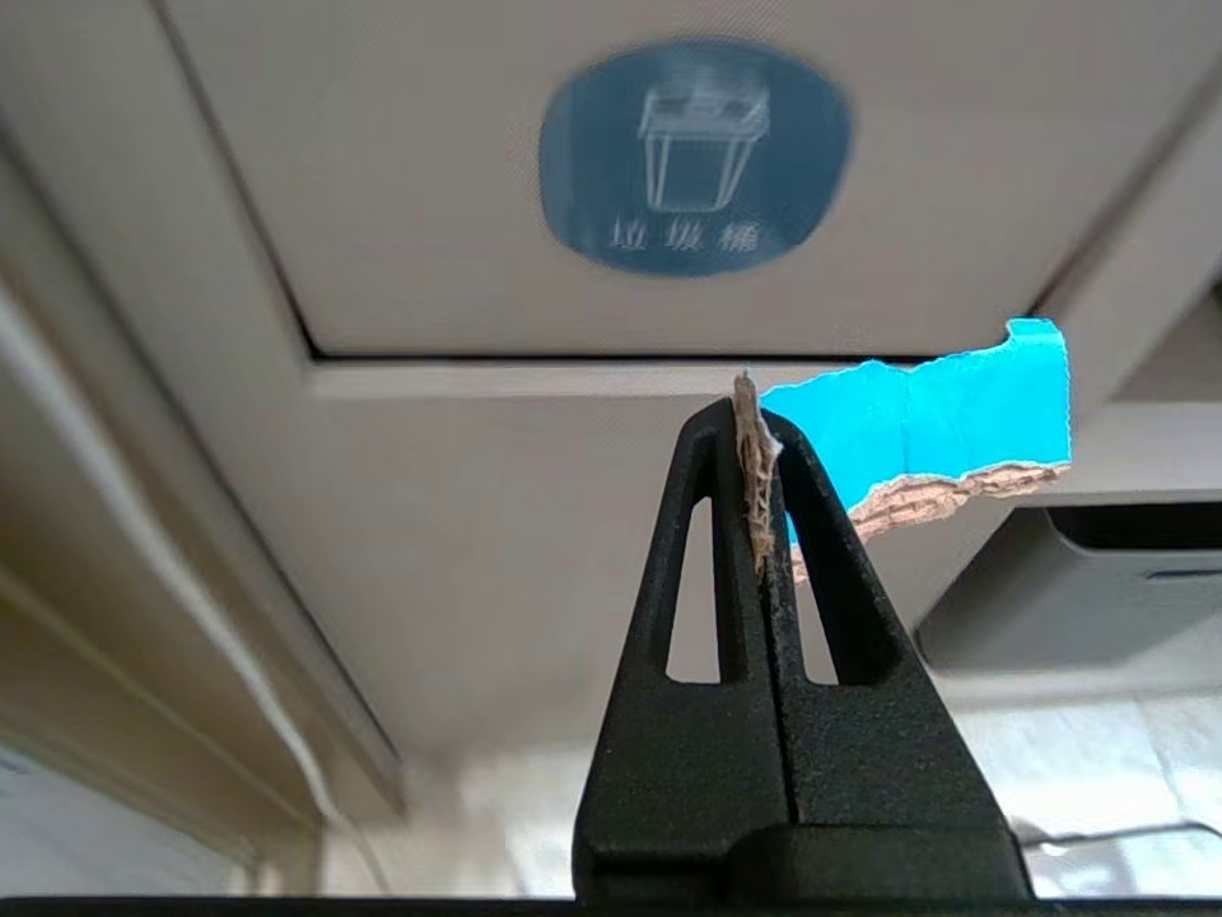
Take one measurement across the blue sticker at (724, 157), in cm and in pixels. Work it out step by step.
Physical size ≈ 9.5 cm
Edges: (540, 157), (847, 157)
Apparent size = 847 − 540 = 307 px
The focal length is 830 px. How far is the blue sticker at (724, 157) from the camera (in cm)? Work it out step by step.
Depth = focal length × physical size / apparent size = 830 × 9.5 / 307 = 25.7 cm
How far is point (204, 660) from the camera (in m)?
0.452
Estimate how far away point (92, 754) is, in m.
0.432
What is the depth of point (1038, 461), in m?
0.141
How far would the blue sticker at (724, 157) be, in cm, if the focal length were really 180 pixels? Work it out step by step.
Depth = focal length × physical size / apparent size = 180 × 9.5 / 307 = 5.6 cm
